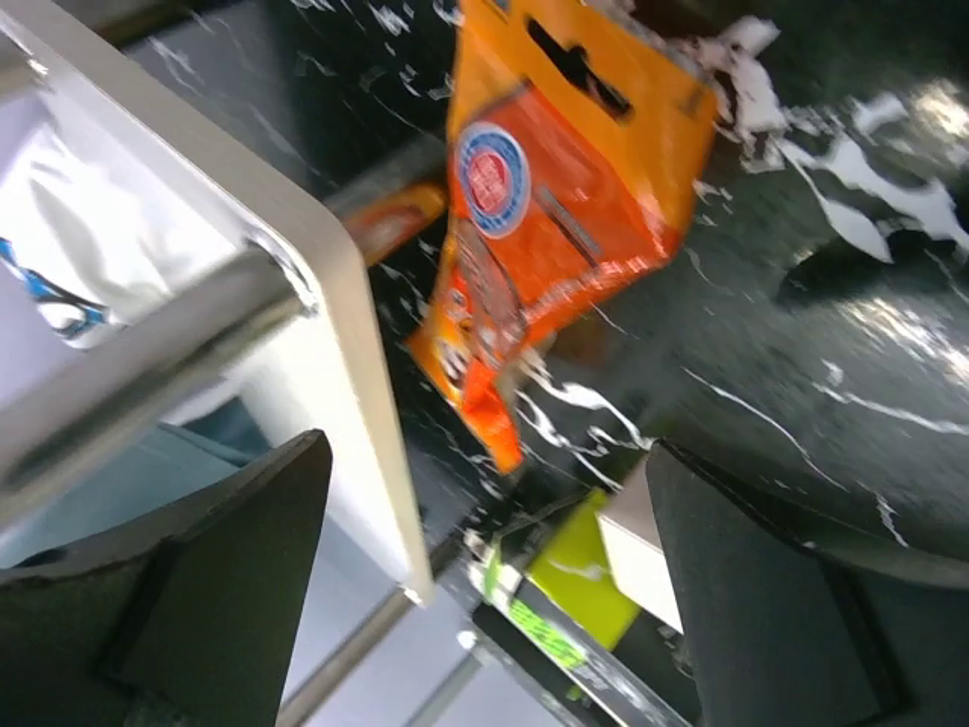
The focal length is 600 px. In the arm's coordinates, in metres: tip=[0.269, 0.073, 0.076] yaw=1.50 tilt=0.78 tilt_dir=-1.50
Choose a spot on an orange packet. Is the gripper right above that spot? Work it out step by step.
Orange packet: at (562, 197)
Spot straight below the gripper: (637, 303)
Gap right in the picture ≈ -0.011 m
Gap up in the picture ≈ 0.050 m
Picture right, in the arm's axes = (cos(yaw), sin(yaw)) = (cos(1.50), sin(1.50)) = (0.071, 0.997)
Picture up, in the arm's axes = (-sin(yaw), cos(yaw)) = (-0.997, 0.071)
Move = gap right × picture right + gap up × picture up = -0.011 × (0.071, 0.997) + 0.050 × (-0.997, 0.071) = (-0.051, -0.007) m
New position = tip + move = (0.269, 0.073) + (-0.051, -0.007) = (0.218, 0.066) m
Distance to move = √((-0.051)² + (-0.007)²) = 0.051 m
Lined up (within 0.02 m)? 0.051 ≥ 0.02, so no
